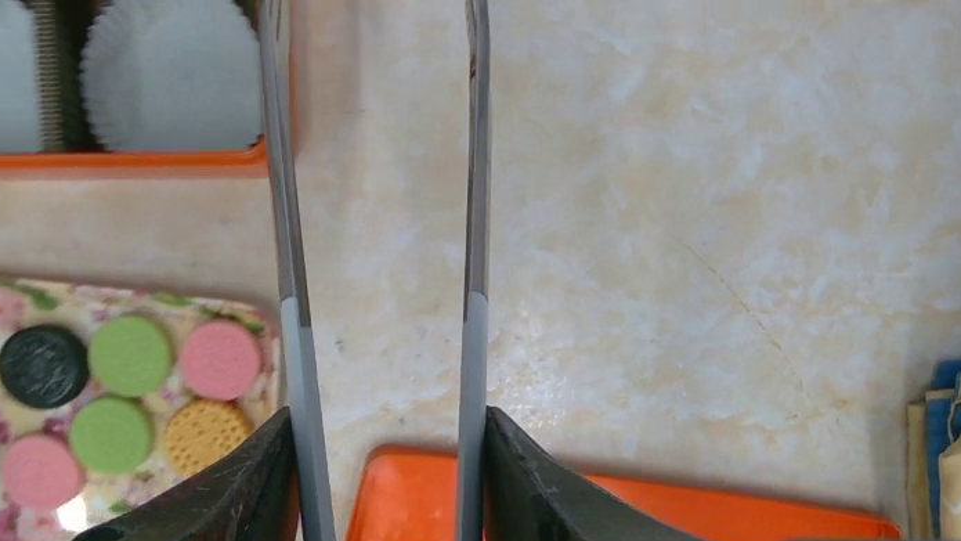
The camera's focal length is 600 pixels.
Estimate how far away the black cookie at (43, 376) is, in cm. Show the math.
True span ≈ 4.5 cm
Endpoints: (43, 325), (43, 407)
Apparent span = 407 - 325 = 82 px
Depth = focal length × true span / apparent span = 600 × 4.5 / 82 = 32.9 cm
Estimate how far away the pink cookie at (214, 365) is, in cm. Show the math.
True span ≈ 4.5 cm
Endpoints: (192, 388), (249, 332)
Apparent span = √((249 - 192)² + (388 - 332)²) = 80 px
Depth = focal length × true span / apparent span = 600 × 4.5 / 80 = 33.8 cm
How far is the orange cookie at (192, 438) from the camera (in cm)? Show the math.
True span ≈ 4.8 cm
Endpoints: (166, 456), (238, 408)
Apparent span = √((238 - 166)² + (456 - 408)²) = 87 px
Depth = focal length × true span / apparent span = 600 × 4.8 / 87 = 33.1 cm
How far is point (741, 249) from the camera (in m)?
0.34
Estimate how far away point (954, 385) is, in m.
0.34
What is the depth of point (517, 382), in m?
0.35
